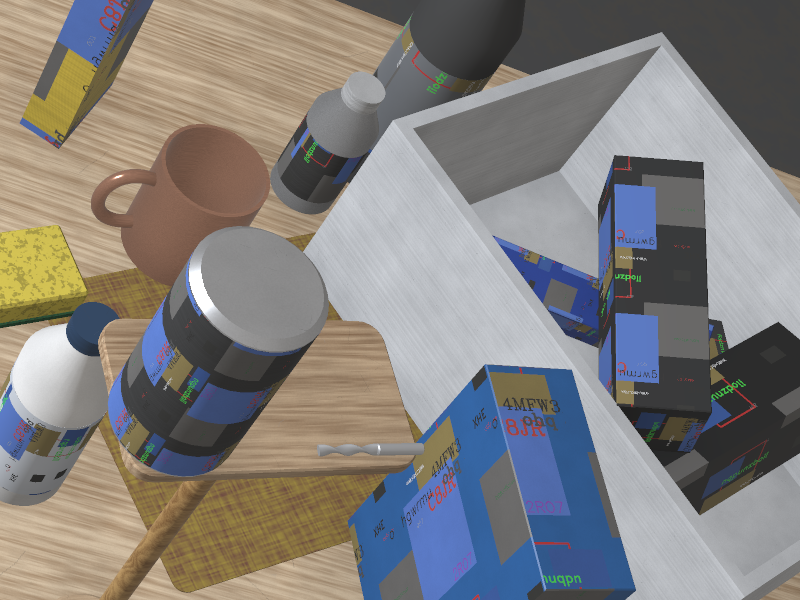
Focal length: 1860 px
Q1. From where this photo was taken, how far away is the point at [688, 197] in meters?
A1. ~1.31 meters

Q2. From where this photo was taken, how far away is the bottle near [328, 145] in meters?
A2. ~1.38 meters

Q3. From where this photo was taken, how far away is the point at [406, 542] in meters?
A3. ~1.22 meters

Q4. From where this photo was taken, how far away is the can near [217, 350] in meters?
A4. ~0.80 meters

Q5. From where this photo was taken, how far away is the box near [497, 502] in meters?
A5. ~1.12 meters

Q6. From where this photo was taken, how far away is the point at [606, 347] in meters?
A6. ~1.29 meters

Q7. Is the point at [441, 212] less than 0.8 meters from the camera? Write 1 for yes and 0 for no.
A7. 0

